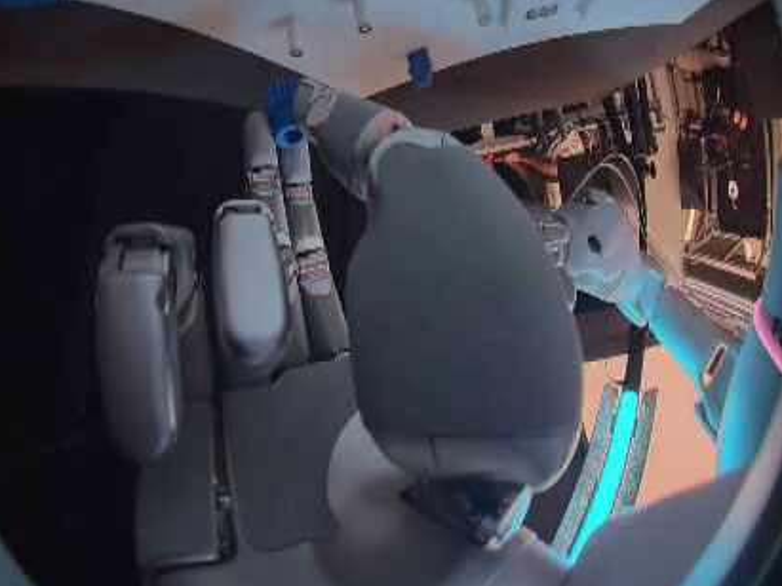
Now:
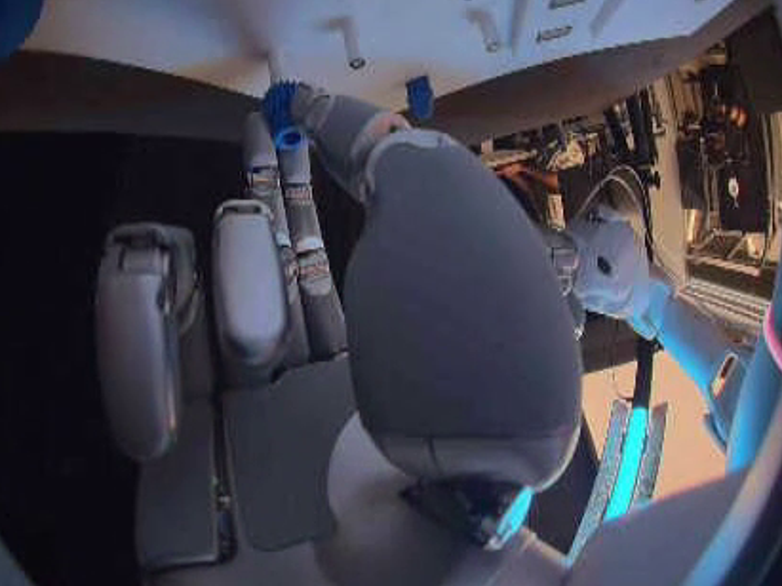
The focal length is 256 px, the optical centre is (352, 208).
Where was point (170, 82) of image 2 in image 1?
[195, 42]
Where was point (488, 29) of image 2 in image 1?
[480, 5]
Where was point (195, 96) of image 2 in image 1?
[215, 56]
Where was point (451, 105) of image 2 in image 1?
[450, 80]
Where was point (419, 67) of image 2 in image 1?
[419, 38]
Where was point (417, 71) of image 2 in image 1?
[417, 42]
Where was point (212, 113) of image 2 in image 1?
[228, 75]
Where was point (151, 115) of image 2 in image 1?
[173, 73]
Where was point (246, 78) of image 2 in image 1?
[265, 41]
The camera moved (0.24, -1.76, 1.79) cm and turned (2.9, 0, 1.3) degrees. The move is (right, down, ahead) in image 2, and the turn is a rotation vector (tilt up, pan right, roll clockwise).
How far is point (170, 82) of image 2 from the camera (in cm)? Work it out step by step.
Same point in image 1: (195, 42)
Lens distortion: too large to triangulate
Depth by eye: about 11.6 cm
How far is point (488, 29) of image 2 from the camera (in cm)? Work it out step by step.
Same point in image 1: (480, 5)
Lens distortion: too large to triangulate
Depth by eye: about 11.5 cm
